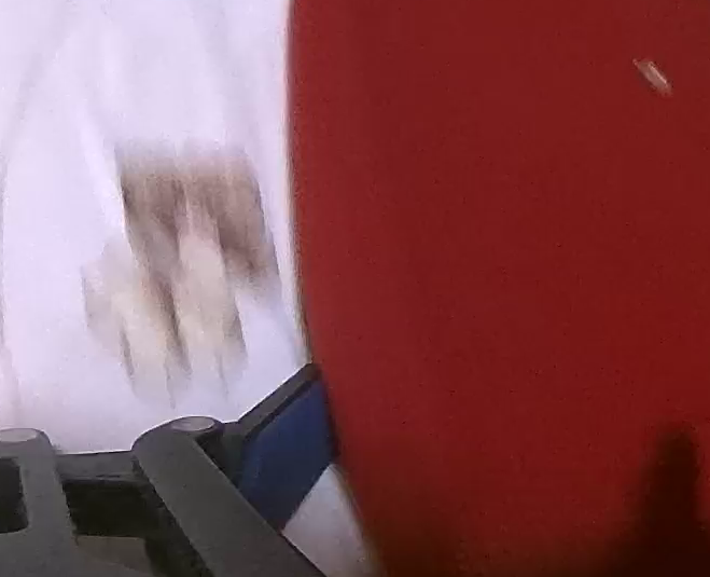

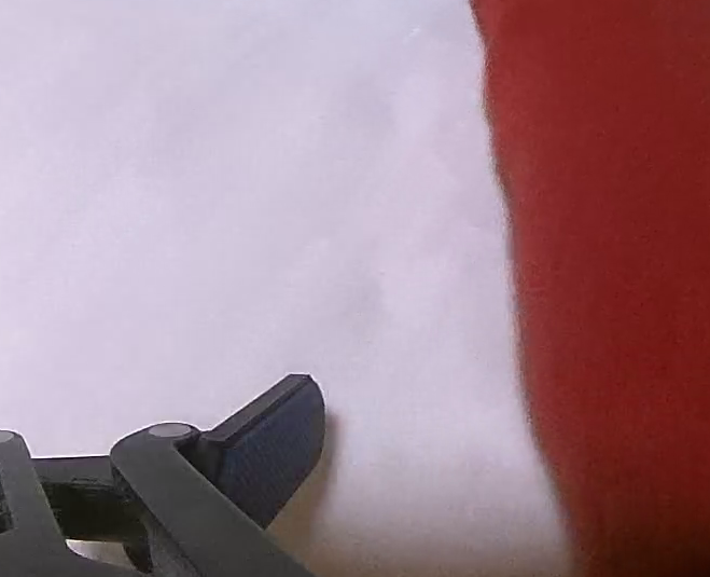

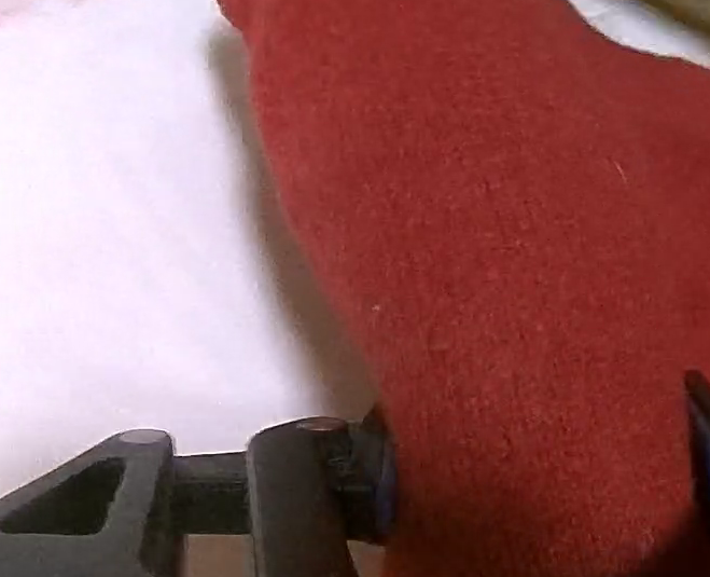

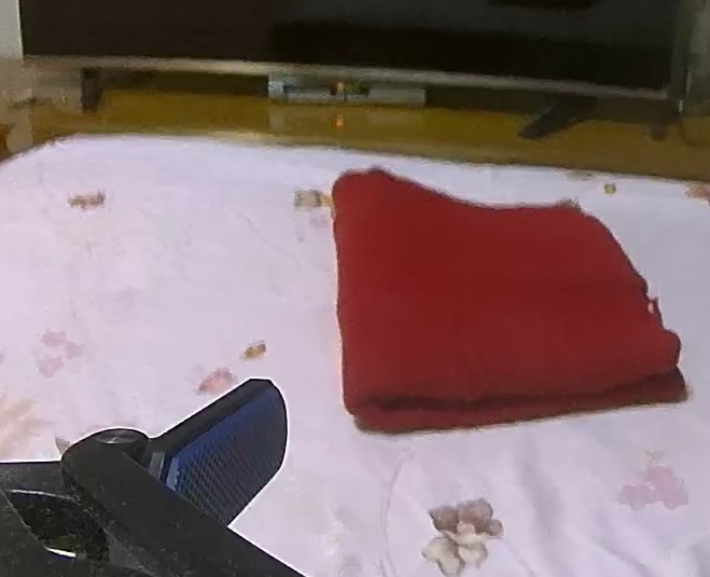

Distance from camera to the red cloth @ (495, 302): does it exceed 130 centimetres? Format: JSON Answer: {"answer": false}
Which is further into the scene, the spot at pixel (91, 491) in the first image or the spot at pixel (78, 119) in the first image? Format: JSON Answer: {"answer": "spot at pixel (78, 119) in the first image"}
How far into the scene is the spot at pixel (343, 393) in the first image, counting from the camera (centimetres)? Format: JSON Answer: {"answer_cm": 15.7}
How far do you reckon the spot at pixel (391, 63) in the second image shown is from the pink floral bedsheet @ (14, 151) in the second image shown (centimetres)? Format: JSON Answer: {"answer_cm": 14.0}
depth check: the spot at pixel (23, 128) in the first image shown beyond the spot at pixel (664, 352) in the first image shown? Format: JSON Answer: {"answer": false}
